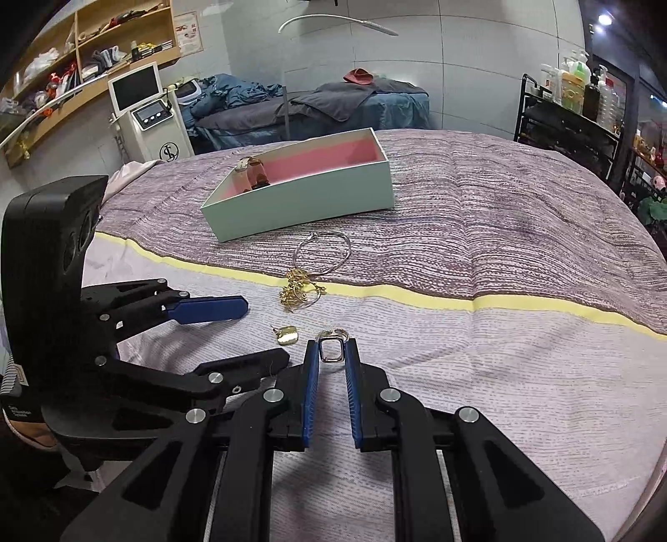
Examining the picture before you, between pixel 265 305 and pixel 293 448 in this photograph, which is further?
pixel 265 305

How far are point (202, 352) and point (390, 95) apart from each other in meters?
1.032

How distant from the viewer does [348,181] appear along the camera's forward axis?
21.8cm

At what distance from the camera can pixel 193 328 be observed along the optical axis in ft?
0.586

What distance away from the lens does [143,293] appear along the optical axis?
13.8cm

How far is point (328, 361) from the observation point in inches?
5.02

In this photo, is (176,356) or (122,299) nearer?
(122,299)

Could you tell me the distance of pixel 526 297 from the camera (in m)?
0.129

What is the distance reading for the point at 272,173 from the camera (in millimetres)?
349

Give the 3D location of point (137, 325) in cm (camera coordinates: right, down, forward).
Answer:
(-11.8, 2.7, 12.0)

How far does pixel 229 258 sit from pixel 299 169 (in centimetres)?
18.3

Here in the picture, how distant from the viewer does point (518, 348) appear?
4.33 inches

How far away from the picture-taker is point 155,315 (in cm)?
13.1

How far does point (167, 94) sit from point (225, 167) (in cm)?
130.6

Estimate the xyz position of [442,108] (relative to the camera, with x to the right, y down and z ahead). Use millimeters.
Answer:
(578, -911, 1033)

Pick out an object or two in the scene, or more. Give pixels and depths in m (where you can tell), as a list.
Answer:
- screen (146, 113): 0.945 m
- pendant (288, 334): 0.160 m
- silver ring (332, 349)
- treatment couch (354, 104): 0.740 m

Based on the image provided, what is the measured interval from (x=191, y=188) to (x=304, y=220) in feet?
1.049

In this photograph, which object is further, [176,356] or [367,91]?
[367,91]
